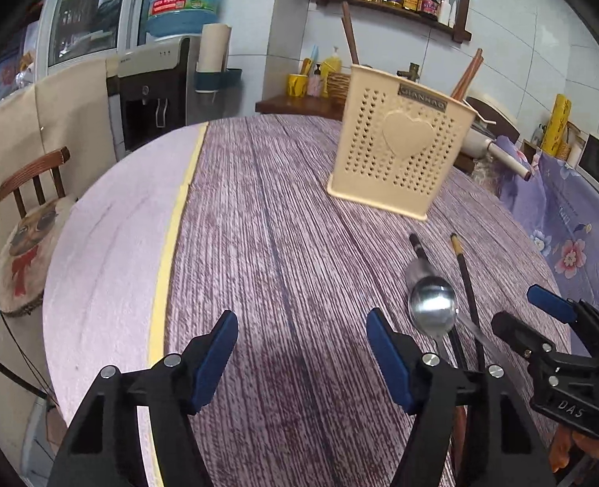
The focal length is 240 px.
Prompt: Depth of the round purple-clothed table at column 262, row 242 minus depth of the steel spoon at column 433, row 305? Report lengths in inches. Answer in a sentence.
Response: The distance from the camera to the round purple-clothed table at column 262, row 242 exceeds that to the steel spoon at column 433, row 305 by 2.1 inches.

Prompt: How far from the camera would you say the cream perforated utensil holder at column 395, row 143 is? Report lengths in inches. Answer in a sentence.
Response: The picture puts the cream perforated utensil holder at column 395, row 143 at a depth of 8.7 inches.

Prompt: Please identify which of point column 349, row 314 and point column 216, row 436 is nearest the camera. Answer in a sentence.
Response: Of the two, point column 349, row 314 and point column 216, row 436, the one nearest the camera is point column 216, row 436.

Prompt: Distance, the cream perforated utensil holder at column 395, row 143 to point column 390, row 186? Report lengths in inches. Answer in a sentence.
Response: The 3D distance between the cream perforated utensil holder at column 395, row 143 and point column 390, row 186 comes to 2.1 inches.

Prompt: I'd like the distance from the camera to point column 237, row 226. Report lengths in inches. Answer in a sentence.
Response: Point column 237, row 226 appears at a camera distance of 8.5 inches.

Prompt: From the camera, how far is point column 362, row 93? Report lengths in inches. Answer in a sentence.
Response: In camera coordinates, point column 362, row 93 has a depth of 7.6 inches.

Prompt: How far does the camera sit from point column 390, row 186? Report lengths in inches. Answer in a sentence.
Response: From where the picture was taken, point column 390, row 186 is about 10.1 inches away.

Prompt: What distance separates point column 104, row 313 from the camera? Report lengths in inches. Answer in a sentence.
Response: The camera is separated from point column 104, row 313 by 5.0 inches.

